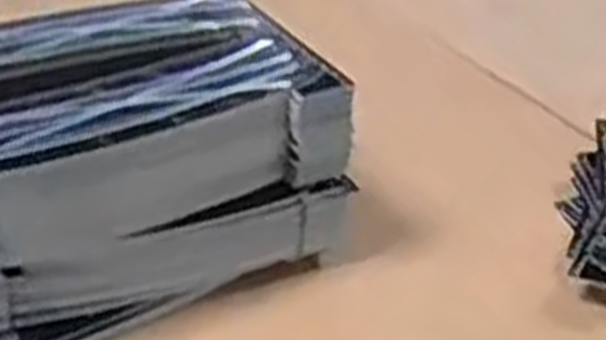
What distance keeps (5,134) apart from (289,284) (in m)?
0.134

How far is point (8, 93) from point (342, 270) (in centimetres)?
15.4

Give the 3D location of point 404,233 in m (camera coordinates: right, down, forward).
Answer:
(0.045, 0.028, 0.538)

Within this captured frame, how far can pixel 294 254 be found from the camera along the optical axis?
50.3 centimetres

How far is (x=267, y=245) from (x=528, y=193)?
14.2cm

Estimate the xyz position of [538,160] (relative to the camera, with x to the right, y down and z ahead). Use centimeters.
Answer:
(11.6, -0.5, 59.2)

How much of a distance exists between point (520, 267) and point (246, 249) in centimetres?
12.0

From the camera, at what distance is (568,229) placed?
53.4cm

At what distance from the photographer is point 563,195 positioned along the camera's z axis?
21.91 inches

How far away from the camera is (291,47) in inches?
19.68

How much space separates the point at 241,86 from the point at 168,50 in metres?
0.047

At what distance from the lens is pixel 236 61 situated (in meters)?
0.493

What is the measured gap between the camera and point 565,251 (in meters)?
0.519

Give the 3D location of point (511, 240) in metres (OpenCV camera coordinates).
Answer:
(0.093, 0.031, 0.536)

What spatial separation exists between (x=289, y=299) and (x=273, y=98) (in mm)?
87

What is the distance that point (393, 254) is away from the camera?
53.1cm

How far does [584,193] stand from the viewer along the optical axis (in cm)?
54.1

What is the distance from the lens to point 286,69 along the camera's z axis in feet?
1.584
